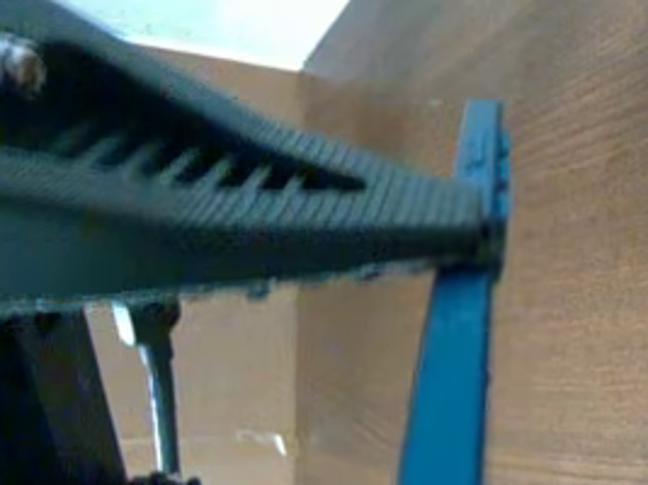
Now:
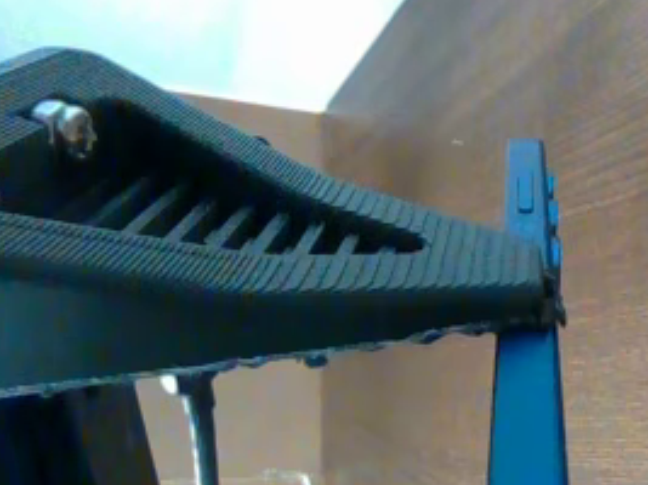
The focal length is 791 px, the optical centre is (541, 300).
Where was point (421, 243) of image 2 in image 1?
[363, 185]
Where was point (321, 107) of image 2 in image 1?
[299, 65]
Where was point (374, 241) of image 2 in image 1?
[319, 181]
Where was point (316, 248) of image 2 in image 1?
[262, 186]
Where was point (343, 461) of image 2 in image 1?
[317, 424]
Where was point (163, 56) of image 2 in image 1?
[134, 8]
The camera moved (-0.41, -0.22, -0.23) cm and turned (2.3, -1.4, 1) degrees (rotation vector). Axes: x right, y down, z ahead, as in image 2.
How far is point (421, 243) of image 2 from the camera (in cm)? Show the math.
Match in image 1: (363, 185)
Lens distortion: small
Corrected for the turn = (363, 185) rotated by (-2.3, 1.4, -1) degrees = (382, 221)
Shift in x = 382 - 421 = -39 px
Pixels from centre = 382 - 541 = -159 px
Depth = (focal length * move right - pixels from centre * move ahead) / shift = (791 * (-0.41) - (-159) * (-0.23)) / (-39) = (-324.31 - 36.57) / (-39) = -360.88 / (-39) = 9.3 cm
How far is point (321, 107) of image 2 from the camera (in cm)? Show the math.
Match in image 1: (299, 65)
Lens distortion: small
Corrected for the turn = (299, 65) rotated by (-2.3, 1.4, -1) degrees = (319, 105)
Shift in x = 319 - 321 = -2 px, too small to triangulate
Estimated depth ~ 89.7 cm
